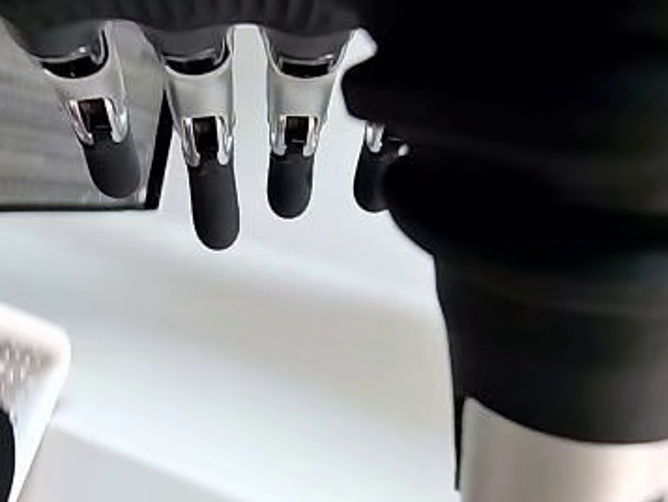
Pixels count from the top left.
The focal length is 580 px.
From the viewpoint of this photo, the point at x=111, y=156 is 15.5 cm away.
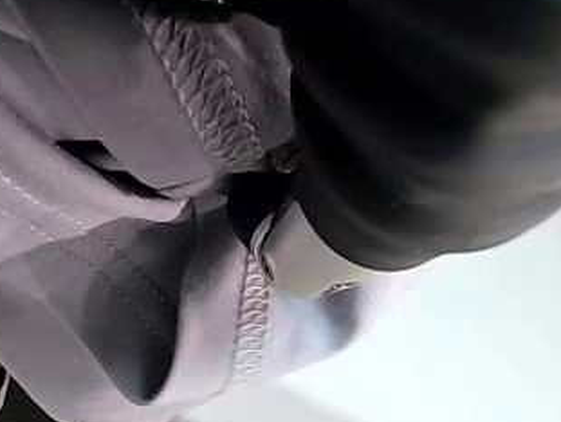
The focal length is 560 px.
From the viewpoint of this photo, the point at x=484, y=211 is 8.2 cm away.
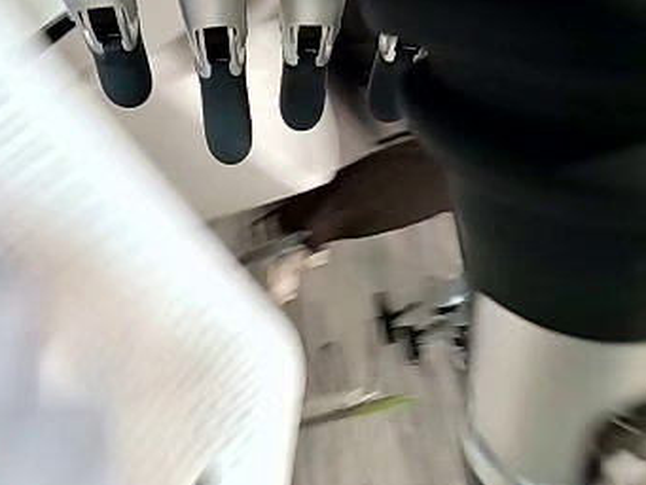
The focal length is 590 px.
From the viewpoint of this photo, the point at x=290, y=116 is 16.6 cm away.
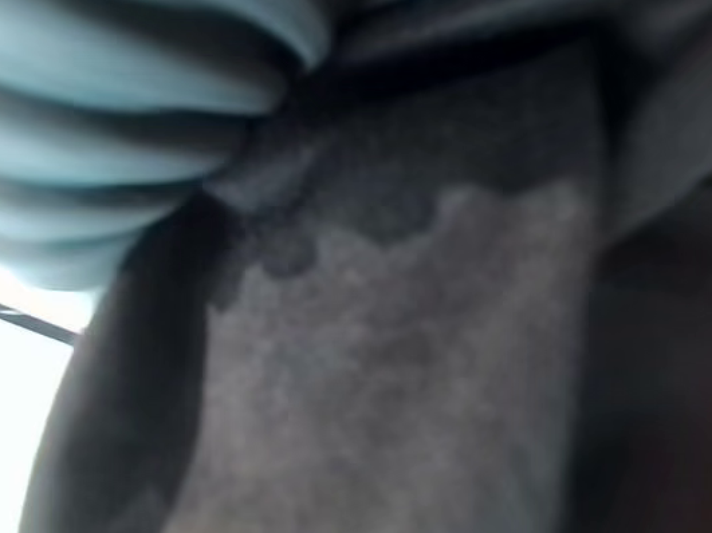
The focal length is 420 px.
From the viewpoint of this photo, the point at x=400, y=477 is 5.4 cm away.
